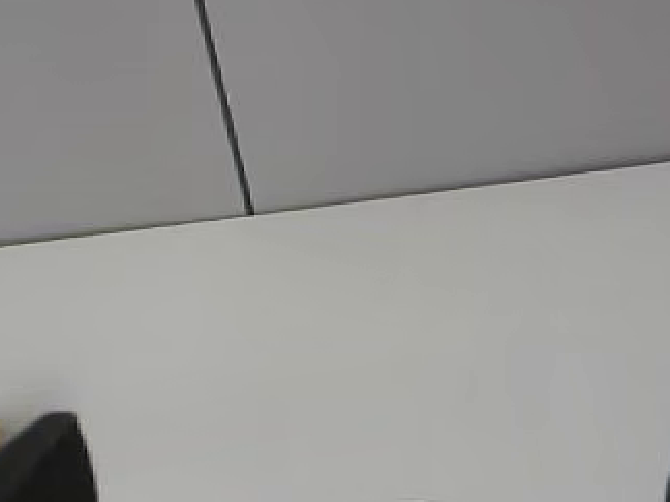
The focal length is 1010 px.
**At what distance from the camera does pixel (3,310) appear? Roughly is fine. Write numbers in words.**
five hundred seventy-five millimetres

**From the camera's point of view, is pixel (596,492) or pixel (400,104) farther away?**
pixel (400,104)

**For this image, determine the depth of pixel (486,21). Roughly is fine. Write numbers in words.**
five hundred forty-two millimetres

